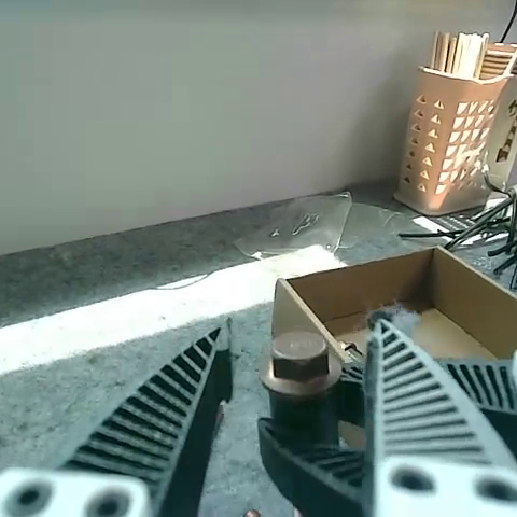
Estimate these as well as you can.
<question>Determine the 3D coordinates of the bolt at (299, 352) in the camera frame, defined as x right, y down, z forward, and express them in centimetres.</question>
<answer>(1.1, 2.5, 12.6)</answer>
